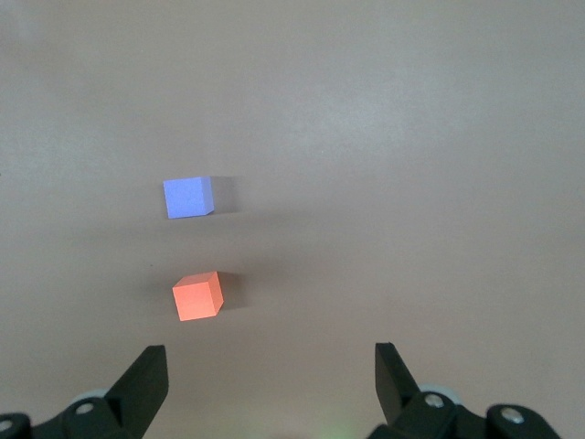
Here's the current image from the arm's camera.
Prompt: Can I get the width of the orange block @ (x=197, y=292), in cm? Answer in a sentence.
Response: The physical width of the orange block @ (x=197, y=292) comes out to 7.5 centimeters.

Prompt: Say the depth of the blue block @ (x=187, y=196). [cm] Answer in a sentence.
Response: The z-distance from the camera to the blue block @ (x=187, y=196) is 54.9 centimeters.

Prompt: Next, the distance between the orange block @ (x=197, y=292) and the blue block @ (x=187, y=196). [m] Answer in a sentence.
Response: The actual distance between the orange block @ (x=197, y=292) and the blue block @ (x=187, y=196) is close to 0.159 meters.

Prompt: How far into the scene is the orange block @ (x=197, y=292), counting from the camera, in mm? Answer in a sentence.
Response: Seen from the camera, the orange block @ (x=197, y=292) lies at a depth of 580 millimeters.

